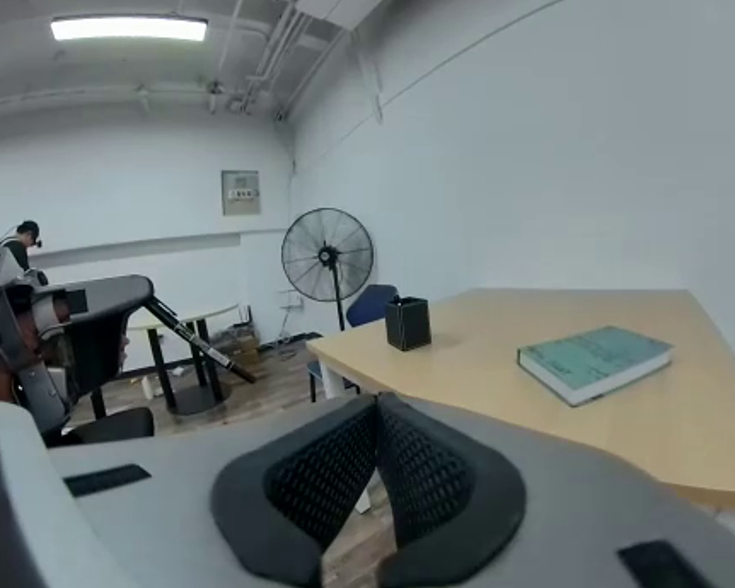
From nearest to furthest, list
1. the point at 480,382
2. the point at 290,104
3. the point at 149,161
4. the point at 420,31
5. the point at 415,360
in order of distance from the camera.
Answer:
the point at 480,382 → the point at 415,360 → the point at 420,31 → the point at 149,161 → the point at 290,104

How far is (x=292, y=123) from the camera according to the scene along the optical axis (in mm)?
2990

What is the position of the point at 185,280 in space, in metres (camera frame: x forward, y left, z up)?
(2.615, 2.081, 0.118)

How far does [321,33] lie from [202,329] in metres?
2.97

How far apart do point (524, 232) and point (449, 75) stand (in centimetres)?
105.9

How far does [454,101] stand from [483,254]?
0.93 meters

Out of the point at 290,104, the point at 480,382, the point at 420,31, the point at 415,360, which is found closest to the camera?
the point at 480,382

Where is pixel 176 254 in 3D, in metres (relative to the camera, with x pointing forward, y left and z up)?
(2.535, 2.164, 0.401)

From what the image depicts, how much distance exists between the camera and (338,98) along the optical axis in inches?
82.34

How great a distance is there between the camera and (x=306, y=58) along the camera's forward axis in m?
2.17

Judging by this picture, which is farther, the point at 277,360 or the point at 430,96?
the point at 277,360

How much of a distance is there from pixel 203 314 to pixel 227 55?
266.7cm

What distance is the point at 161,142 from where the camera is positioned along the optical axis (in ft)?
7.30

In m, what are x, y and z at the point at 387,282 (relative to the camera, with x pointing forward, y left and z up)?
(2.021, -0.161, 0.092)

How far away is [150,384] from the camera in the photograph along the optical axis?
193.1 centimetres

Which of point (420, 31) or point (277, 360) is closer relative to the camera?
point (420, 31)

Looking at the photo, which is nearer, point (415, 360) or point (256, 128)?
point (415, 360)

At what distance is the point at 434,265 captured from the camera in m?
1.62

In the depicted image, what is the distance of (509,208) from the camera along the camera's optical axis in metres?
1.15

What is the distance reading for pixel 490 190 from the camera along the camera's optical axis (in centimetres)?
120.2

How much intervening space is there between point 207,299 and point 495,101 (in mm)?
3262

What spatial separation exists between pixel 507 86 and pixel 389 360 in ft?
4.66

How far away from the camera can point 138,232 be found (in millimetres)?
2251
